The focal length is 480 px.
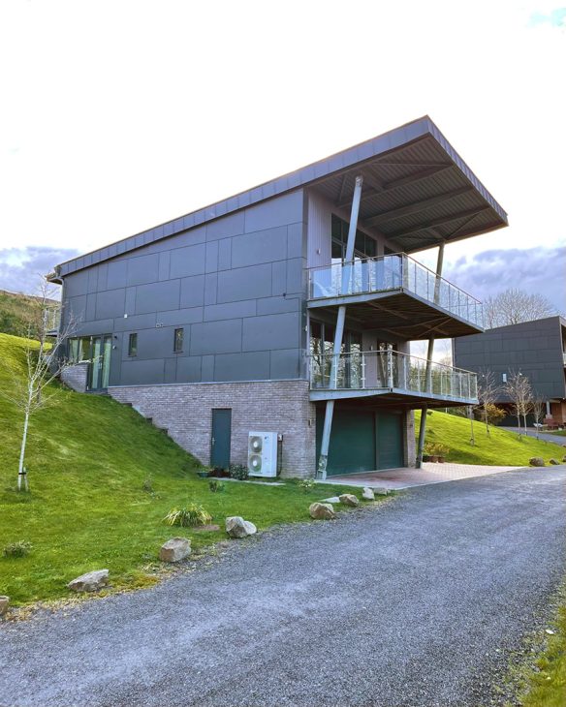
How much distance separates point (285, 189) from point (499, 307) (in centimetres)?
5222

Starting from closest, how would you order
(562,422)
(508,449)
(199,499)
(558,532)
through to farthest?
(558,532) → (199,499) → (508,449) → (562,422)

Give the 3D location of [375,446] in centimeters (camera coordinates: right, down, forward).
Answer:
(386, 390, 1991)

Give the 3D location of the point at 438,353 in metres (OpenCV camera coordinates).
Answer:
(21.11, -0.07, 64.75)

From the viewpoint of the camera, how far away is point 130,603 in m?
5.05

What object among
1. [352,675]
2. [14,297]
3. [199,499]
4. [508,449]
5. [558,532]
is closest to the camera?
[352,675]

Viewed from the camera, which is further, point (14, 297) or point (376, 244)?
point (14, 297)

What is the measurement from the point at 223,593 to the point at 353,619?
1.53 m

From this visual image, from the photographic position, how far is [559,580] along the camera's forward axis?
6016mm

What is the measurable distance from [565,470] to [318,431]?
13.2 meters

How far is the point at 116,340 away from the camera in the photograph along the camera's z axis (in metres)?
21.2

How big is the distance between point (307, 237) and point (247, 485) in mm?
8550

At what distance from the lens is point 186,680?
3.53 m

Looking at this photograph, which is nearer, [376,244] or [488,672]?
[488,672]

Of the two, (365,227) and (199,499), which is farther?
(365,227)

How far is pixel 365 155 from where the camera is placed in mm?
14992

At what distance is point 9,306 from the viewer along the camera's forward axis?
33.9 meters

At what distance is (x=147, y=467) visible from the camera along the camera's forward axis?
14.1 m

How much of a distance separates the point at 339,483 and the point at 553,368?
4041 centimetres

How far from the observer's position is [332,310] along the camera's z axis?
16.7 meters

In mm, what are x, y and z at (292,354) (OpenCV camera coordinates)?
(308, 49, 15961)

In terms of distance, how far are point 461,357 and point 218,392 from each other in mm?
40174

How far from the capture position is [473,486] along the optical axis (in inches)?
589
